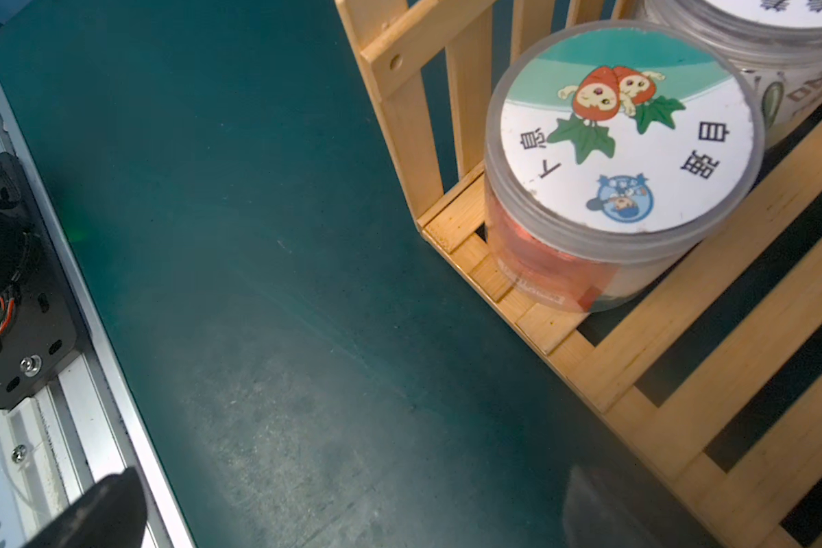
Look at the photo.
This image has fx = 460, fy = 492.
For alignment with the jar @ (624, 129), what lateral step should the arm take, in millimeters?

About 92 millimeters right.

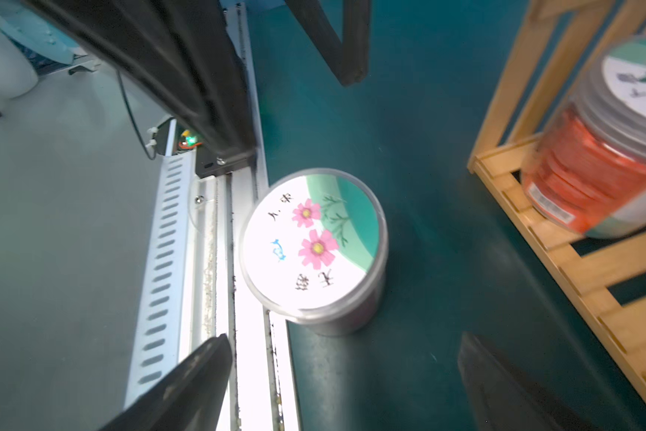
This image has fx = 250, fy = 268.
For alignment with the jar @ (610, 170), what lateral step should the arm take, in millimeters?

About 149 millimeters right.

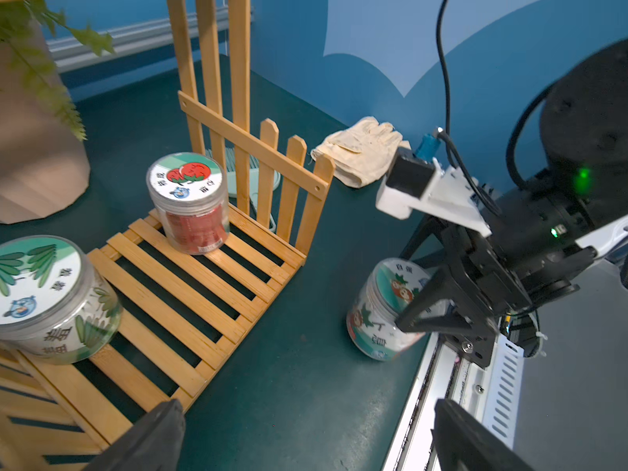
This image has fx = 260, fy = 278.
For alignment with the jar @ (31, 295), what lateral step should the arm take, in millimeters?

About 209 millimeters left.

